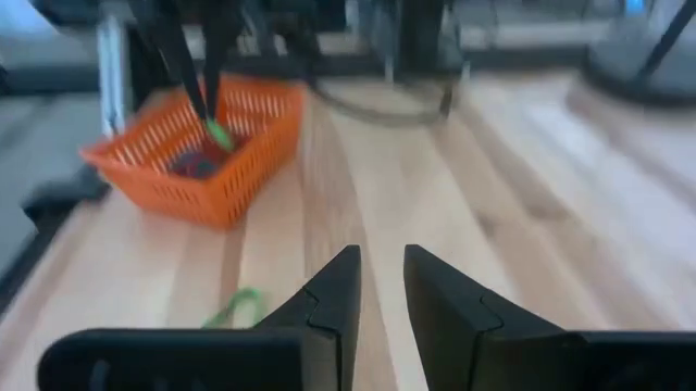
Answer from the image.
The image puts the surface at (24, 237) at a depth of 11 inches.
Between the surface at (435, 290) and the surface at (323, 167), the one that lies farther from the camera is the surface at (323, 167).
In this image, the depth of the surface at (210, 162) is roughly 13 inches.
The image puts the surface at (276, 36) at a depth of 12 inches.
